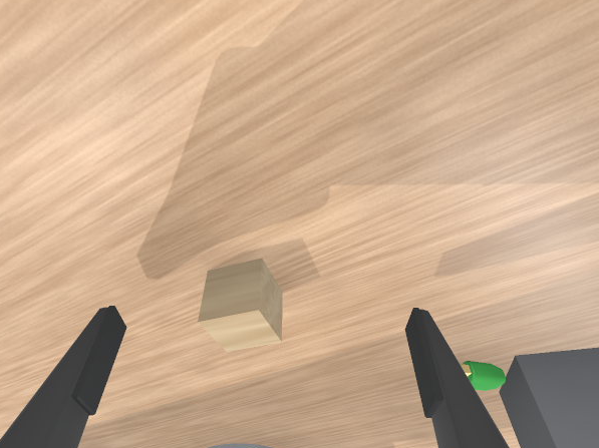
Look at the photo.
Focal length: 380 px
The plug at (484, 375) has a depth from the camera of 18.7 cm.
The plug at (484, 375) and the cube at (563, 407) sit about 3.3 cm from each other.
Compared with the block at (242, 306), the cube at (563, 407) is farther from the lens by 4.8 cm.
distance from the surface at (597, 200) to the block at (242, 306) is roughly 11.6 cm
